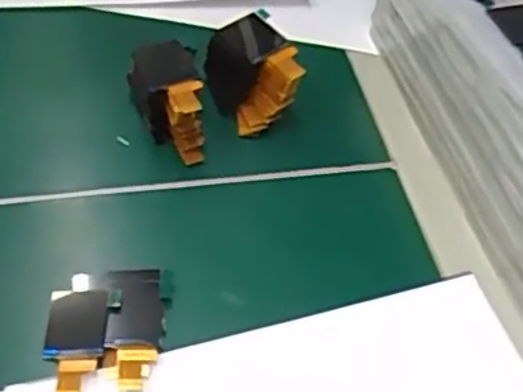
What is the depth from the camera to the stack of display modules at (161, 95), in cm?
39.7
